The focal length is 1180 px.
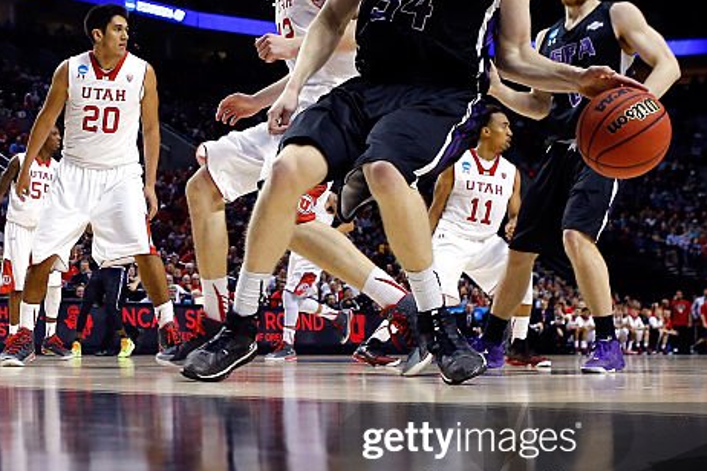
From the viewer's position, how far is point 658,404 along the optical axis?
2.67 metres

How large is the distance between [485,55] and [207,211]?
4.94 ft

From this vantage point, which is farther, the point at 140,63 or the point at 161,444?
the point at 140,63

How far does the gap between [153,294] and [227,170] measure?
1800 millimetres

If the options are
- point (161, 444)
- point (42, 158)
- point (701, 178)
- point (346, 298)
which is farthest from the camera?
point (701, 178)

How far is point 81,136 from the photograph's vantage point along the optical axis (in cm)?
687

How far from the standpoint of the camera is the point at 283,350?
7.81 m

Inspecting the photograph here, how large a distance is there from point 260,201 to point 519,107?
1.39 meters

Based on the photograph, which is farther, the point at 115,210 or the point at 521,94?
the point at 115,210

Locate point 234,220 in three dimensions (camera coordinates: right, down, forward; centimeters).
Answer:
(-242, -30, 2403)

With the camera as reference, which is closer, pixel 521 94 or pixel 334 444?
pixel 334 444

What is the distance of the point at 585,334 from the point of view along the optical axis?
2033 cm

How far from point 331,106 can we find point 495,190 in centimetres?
399

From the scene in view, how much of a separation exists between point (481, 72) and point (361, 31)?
1.44ft

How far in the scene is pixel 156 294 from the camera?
22.3 ft

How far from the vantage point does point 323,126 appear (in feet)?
12.9

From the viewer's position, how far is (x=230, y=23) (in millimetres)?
33140

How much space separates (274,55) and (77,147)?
6.61 feet

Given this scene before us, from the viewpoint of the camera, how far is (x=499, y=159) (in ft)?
25.9

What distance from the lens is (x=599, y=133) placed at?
4.64 meters

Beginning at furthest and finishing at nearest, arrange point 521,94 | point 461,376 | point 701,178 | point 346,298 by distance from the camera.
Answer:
point 701,178, point 346,298, point 521,94, point 461,376

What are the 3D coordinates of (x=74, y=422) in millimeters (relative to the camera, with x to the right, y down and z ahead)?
(-508, 342, 2096)

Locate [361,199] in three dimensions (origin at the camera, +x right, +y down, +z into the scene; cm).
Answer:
(3, -13, 446)
